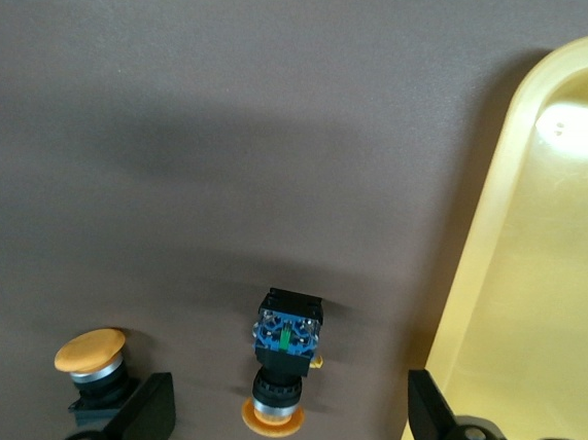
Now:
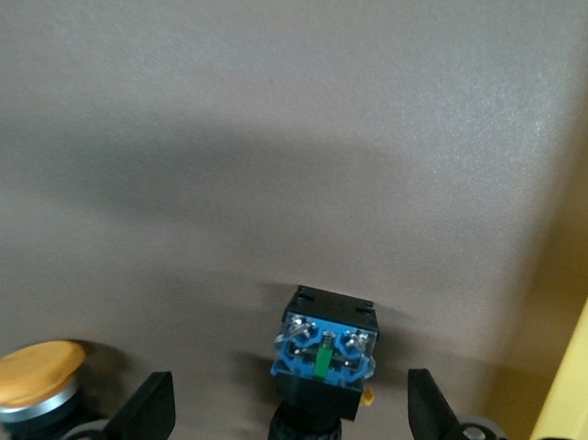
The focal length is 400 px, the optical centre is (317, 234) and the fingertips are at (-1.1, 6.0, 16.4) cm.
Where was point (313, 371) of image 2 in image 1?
[279, 346]
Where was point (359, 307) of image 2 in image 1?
[310, 302]
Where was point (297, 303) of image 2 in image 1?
[267, 302]
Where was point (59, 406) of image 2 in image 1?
[110, 373]
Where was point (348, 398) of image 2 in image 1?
[302, 362]
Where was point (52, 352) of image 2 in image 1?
[102, 336]
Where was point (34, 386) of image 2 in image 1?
[94, 360]
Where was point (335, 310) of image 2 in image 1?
[292, 305]
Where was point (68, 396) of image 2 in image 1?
[116, 366]
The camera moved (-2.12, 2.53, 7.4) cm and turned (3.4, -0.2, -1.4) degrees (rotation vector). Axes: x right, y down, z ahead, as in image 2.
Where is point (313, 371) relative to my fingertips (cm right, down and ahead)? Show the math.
Match in image 1: (279, 346)
Lens distortion: small
With the camera's turn undone = (279, 346) rotated by (-3.4, 0.2, 1.4) degrees = (277, 371)
Shift in x = 277 - 313 = -36 px
Pixels from centre = 277 - 317 = -40 px
Depth = (focal length · move right - pixels from centre · move ahead) / shift = (400 · (-2.12) - (-40) · 7.4) / (-36) = (-848 - (-296)) / (-36) = -552 / (-36) = 15.3 cm
Right of the camera = (x - centre x) · depth / focal length = (313 - 317) · 15.3 / 400 = -0.2 cm
Down from the camera = (y - centre y) · depth / focal length = (371 - 234) · 15.3 / 400 = 5.2 cm
Offset = (right, down, depth) - fingertips = (-0.2, 5.2, 15.3) - (-1.1, 6.0, 16.4) = (0.9, -0.8, -1.1) cm
Would closing now pinch that exact spot? yes
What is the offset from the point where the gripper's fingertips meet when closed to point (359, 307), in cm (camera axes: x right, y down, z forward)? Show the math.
Match in image 1: (310, 302)
Lens distortion: small
With the camera's turn undone = (310, 302) rotated by (-3.4, 0.2, 1.4) degrees = (309, 327)
Shift in x = 309 - 359 = -50 px
Pixels from centre = 309 - 317 = -8 px
Depth = (focal length · move right - pixels from centre · move ahead) / shift = (400 · (-2.12) - (-8) · 7.4) / (-50) = (-848 - (-59.2)) / (-50) = -788.8 / (-50) = 15.8 cm
Right of the camera = (x - centre x) · depth / focal length = (359 - 317) · 15.8 / 400 = 1.7 cm
Down from the camera = (y - centre y) · depth / focal length = (307 - 234) · 15.8 / 400 = 2.9 cm
Offset = (right, down, depth) - fingertips = (1.7, 2.9, 15.8) - (-1.1, 6.0, 16.4) = (2.8, -3.1, -0.6) cm
Would closing now pinch that exact spot? no
